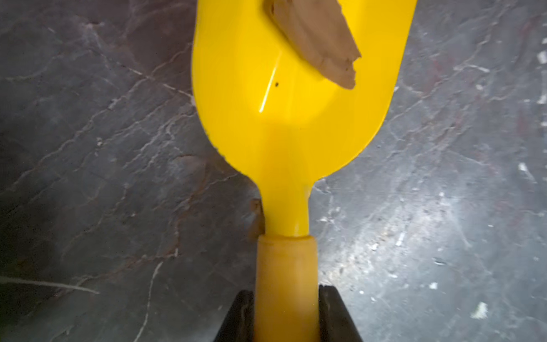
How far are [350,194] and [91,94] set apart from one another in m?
0.105

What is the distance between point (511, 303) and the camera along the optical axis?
127 mm

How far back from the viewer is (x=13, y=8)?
0.322 ft

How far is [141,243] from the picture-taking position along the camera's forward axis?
0.110 meters

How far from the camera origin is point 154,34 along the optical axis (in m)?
0.103

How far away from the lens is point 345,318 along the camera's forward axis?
67mm

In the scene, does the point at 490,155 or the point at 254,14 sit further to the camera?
the point at 490,155

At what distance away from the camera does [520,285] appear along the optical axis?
0.127 meters

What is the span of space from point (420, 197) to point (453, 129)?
0.103 ft

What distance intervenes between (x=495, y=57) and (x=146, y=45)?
0.146 meters

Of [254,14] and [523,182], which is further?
[523,182]

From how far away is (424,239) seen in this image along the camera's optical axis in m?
0.120

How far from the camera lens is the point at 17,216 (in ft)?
0.345

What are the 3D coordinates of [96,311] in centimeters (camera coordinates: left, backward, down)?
(6.5, -11.1, 4.8)

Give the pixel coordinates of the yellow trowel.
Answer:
[242, 53]

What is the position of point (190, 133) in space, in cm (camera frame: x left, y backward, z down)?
(3.1, -10.7, -1.4)

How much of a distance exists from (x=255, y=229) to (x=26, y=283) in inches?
3.27

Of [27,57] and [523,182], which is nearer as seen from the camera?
[27,57]
